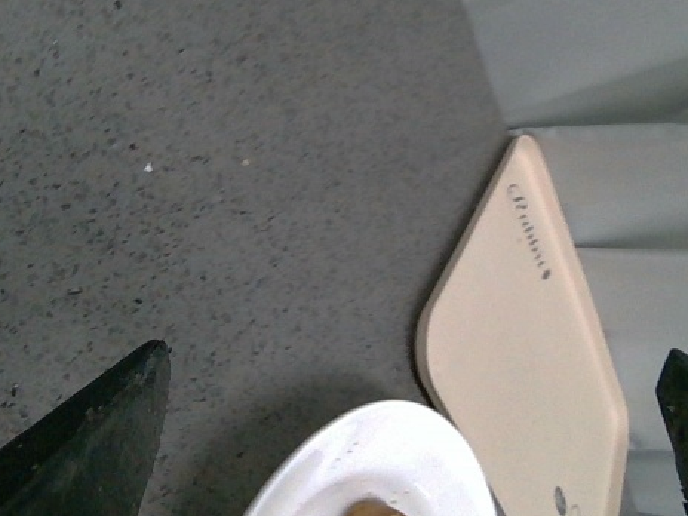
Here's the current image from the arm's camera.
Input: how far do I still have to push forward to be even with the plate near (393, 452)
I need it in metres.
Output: 0.109m
